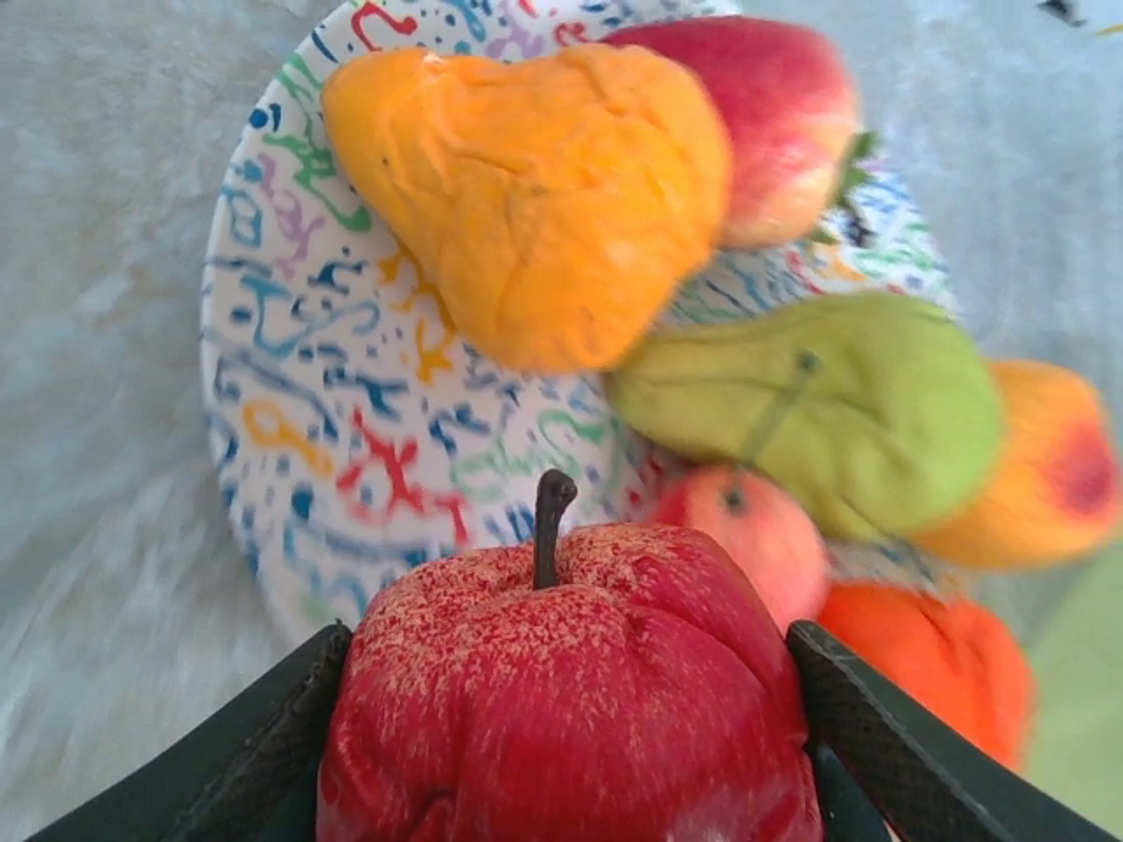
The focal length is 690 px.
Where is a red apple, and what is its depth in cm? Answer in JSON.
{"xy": [562, 686], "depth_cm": 6.9}
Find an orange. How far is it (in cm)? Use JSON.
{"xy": [922, 658], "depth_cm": 14.6}
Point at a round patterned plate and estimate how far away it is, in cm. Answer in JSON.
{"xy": [300, 423], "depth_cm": 14.0}
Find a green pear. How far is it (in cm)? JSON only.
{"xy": [808, 404], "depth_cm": 15.8}
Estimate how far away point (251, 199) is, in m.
0.141
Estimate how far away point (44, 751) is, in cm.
11.8
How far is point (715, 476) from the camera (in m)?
0.159
